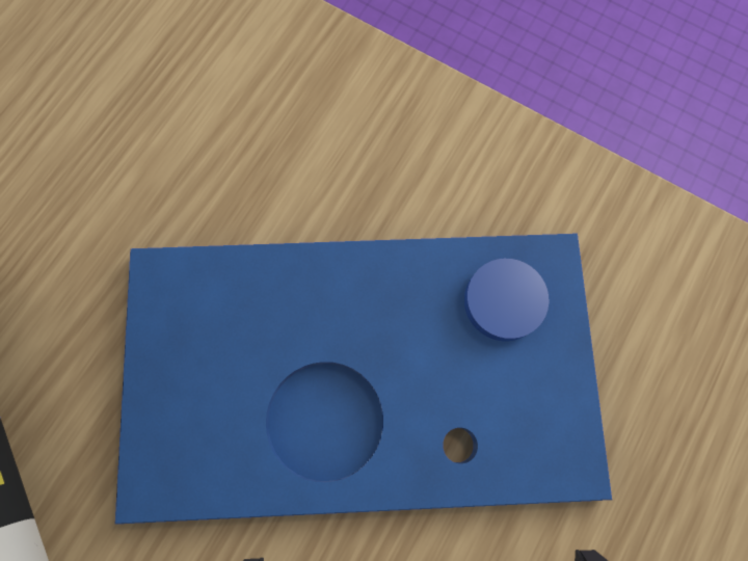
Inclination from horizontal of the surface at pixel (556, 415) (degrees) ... 0°
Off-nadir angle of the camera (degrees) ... 14°
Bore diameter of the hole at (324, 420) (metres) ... 0.049 meters
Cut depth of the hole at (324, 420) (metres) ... 0.007 meters
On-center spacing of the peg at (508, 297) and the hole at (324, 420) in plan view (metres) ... 0.093 meters
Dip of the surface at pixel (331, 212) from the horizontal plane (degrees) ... 0°
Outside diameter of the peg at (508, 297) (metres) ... 0.035 meters
